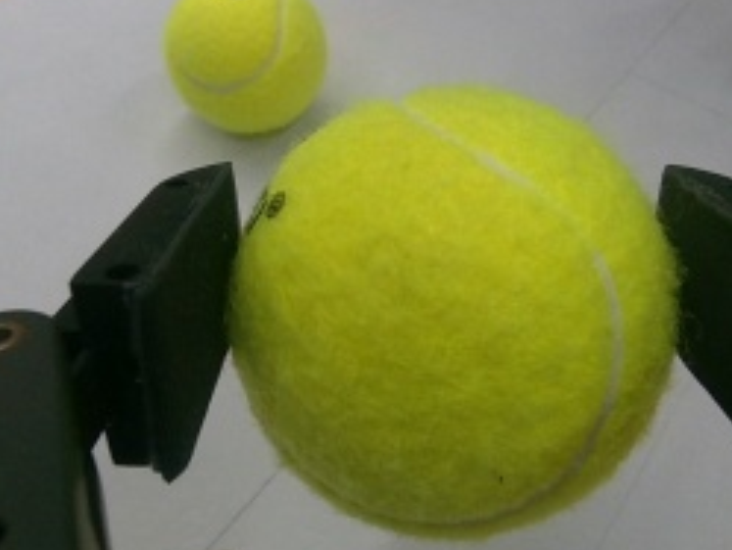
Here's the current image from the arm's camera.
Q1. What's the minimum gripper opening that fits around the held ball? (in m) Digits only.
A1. 0.066

